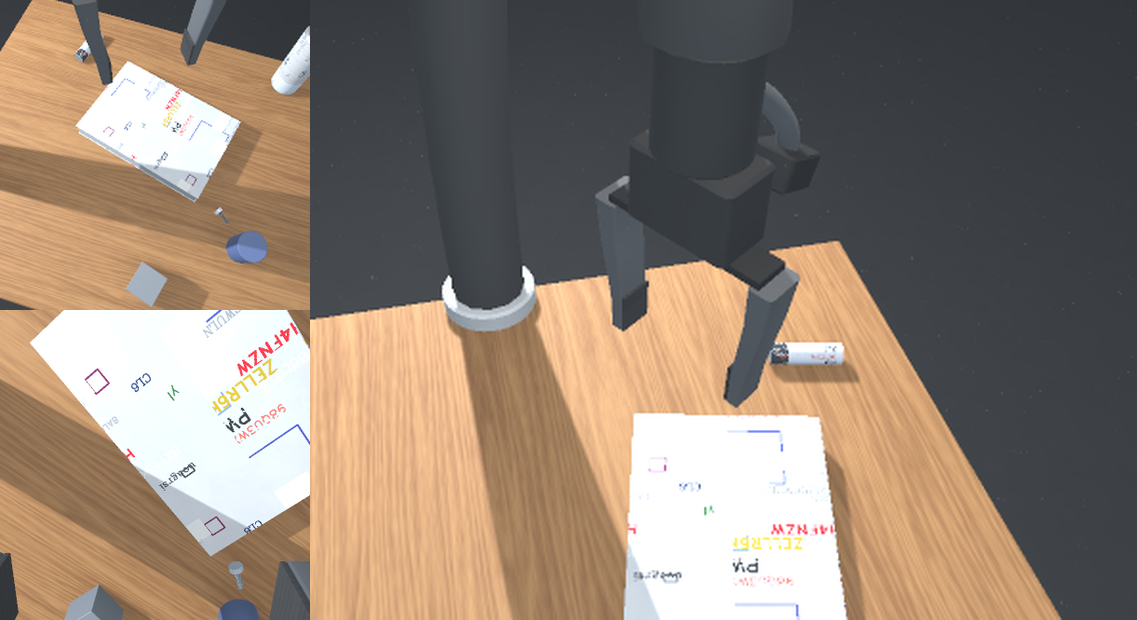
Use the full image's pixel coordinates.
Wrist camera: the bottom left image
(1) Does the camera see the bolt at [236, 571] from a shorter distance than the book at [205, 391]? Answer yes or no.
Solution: no
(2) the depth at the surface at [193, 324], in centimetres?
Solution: The camera is 27.6 centimetres from the surface at [193, 324].
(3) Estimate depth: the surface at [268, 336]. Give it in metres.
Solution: Approximately 0.276 metres.
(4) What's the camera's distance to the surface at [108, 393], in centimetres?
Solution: 29.4 centimetres or so.
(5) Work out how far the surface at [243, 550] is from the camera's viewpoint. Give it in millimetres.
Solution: 370 millimetres, roughly.
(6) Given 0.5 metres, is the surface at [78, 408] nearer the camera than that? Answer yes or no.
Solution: yes
